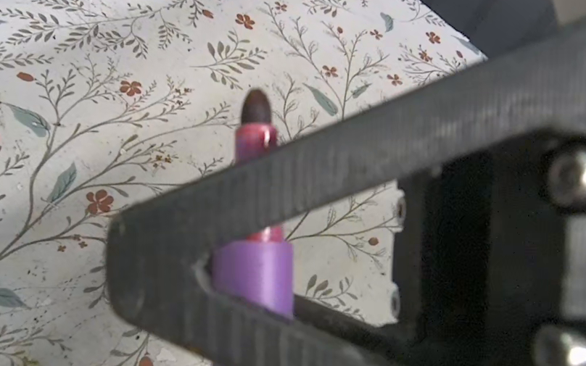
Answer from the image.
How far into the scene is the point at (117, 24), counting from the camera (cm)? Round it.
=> Approximately 36 cm.
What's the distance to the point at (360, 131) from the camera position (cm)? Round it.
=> The point at (360, 131) sits about 7 cm away.
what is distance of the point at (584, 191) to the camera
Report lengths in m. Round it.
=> 0.06 m or so.
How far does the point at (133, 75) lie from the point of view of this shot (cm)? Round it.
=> Around 33 cm.
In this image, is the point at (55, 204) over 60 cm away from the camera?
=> No.
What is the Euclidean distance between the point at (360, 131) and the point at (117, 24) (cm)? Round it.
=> It's about 33 cm.
